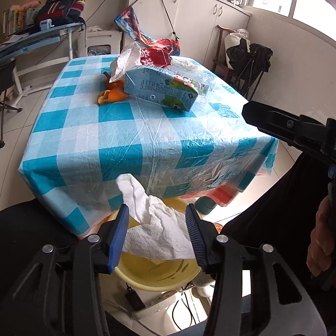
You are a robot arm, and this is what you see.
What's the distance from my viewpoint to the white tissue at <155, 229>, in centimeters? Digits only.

12.7

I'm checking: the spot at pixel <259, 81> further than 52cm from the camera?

Yes

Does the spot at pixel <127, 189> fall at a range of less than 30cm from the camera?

Yes

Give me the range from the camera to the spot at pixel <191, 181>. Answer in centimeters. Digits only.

30.3

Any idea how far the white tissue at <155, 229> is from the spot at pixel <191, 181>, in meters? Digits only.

0.186

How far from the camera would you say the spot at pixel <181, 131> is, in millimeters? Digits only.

230

